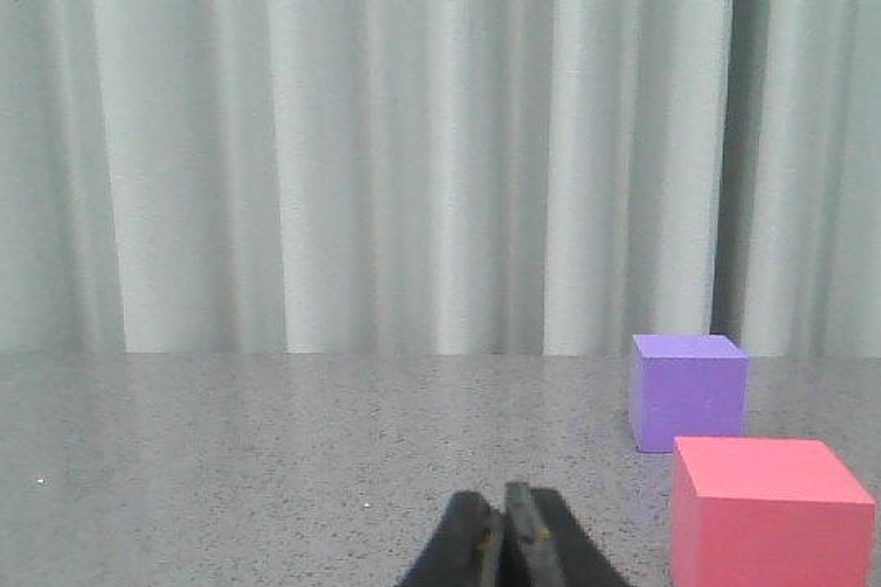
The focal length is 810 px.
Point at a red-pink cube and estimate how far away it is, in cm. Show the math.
Location: (772, 518)
Edge pixels: (671, 541), (869, 549)
Span in the image = √((869 - 671)² + (549 - 541)²) = 198 px
Physical span ≈ 7.5 cm
Distance = focal length × physical span / span in the image = 810 × 7.5 / 198 = 30.7 cm
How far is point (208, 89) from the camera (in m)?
0.708
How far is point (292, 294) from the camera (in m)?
0.719
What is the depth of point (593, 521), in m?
0.397
